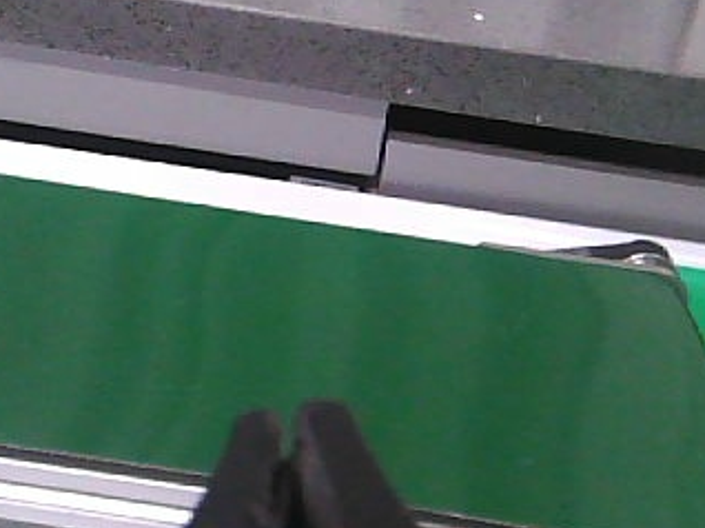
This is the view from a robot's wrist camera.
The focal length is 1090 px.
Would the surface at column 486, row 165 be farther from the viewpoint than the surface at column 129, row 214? yes
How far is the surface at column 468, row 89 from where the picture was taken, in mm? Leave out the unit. 572
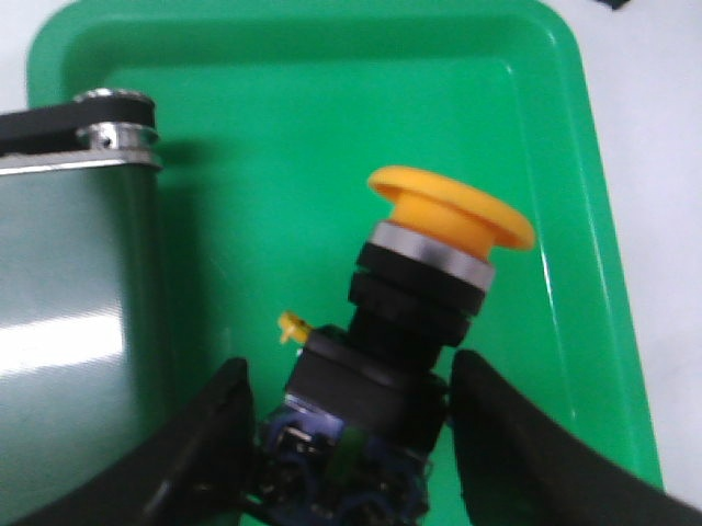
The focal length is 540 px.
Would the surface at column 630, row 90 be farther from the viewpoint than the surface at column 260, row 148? yes
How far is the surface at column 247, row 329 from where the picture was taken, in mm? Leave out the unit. 252
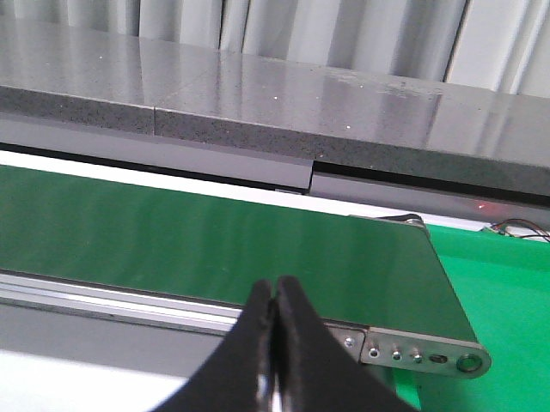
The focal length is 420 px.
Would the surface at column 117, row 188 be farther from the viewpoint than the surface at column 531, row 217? no
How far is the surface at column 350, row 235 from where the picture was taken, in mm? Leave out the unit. 381
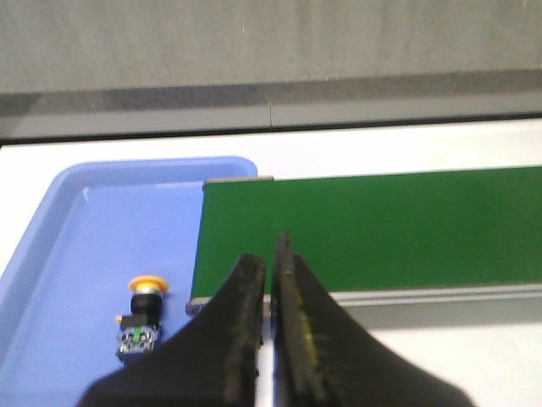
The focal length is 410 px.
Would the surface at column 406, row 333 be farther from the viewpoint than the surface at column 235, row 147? no
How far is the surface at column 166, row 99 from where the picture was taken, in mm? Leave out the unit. 589
